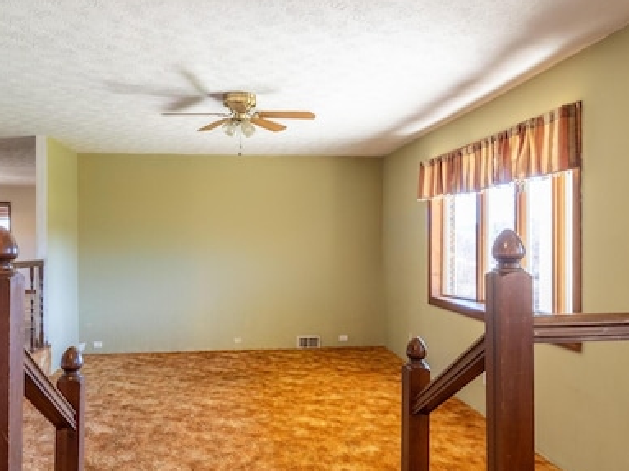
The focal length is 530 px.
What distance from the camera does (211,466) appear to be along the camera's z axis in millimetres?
3005

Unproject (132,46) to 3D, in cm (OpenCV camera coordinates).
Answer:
(-100, -103, 288)

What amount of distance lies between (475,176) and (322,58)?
1726 millimetres

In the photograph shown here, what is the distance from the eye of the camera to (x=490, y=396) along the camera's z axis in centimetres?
119

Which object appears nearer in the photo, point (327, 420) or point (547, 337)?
point (547, 337)

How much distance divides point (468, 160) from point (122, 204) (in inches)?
152

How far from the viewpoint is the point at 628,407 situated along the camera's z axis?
9.20ft

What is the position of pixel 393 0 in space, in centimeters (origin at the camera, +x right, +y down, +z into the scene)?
(33, -103, 252)

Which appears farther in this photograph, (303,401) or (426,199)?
(426,199)

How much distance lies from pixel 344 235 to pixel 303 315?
1.12 meters

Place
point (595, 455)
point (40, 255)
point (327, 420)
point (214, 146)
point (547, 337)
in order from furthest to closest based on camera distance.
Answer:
1. point (214, 146)
2. point (40, 255)
3. point (327, 420)
4. point (595, 455)
5. point (547, 337)

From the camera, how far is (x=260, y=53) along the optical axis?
10.1 ft

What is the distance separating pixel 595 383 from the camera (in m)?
3.04

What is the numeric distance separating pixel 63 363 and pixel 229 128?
107 inches

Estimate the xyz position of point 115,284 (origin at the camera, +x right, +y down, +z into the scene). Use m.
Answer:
(-2.39, 0.59, 6.08)

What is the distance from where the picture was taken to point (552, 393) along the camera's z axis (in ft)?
11.2

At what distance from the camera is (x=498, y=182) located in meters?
3.94

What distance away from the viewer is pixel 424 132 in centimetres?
543

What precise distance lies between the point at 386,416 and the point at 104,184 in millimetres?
4157

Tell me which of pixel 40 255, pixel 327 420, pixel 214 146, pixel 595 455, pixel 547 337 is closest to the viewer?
pixel 547 337

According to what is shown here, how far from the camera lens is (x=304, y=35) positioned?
287 centimetres

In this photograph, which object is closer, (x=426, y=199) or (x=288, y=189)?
(x=426, y=199)

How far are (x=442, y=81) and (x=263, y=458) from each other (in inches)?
106
